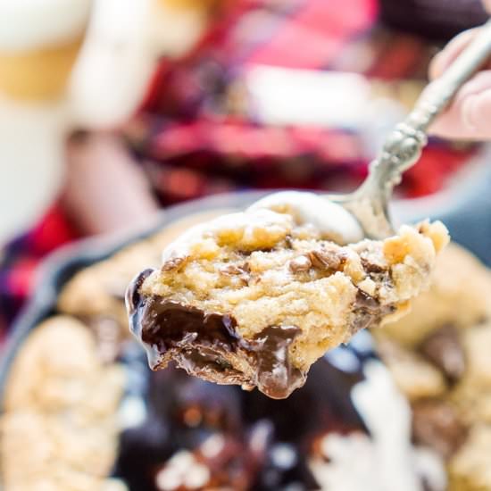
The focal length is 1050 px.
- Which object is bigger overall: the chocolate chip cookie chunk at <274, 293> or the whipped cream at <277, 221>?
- It'd be the chocolate chip cookie chunk.
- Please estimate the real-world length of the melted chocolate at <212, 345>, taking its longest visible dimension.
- 3.5 centimeters or so.
